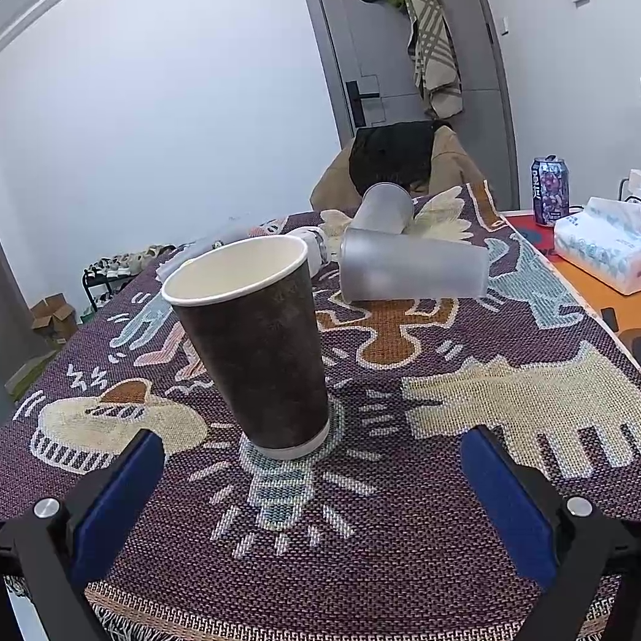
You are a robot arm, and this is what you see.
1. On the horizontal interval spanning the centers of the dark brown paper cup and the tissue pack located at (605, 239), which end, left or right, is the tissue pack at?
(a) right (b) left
(a) right
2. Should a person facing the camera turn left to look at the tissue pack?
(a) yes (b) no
(a) yes
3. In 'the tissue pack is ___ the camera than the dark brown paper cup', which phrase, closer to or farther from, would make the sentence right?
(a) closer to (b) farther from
(b) farther from
